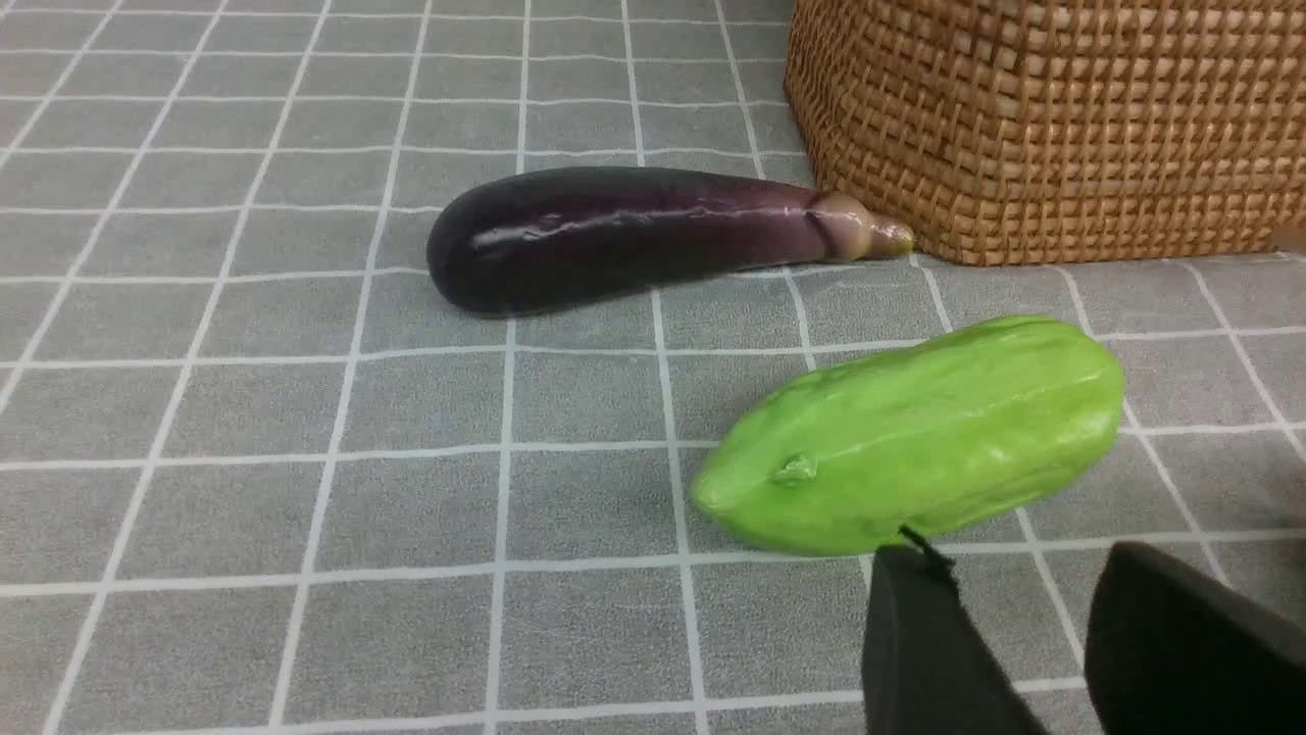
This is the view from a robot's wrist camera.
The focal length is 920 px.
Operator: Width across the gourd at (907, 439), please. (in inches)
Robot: 1.9 inches
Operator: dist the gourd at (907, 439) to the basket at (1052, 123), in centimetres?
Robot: 14.5 centimetres
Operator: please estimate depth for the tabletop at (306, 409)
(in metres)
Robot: 0.271 metres
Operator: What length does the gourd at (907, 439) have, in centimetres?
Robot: 11.6 centimetres
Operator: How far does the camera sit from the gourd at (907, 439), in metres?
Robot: 0.220 metres
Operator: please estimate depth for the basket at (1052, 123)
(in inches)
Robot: 11.9 inches
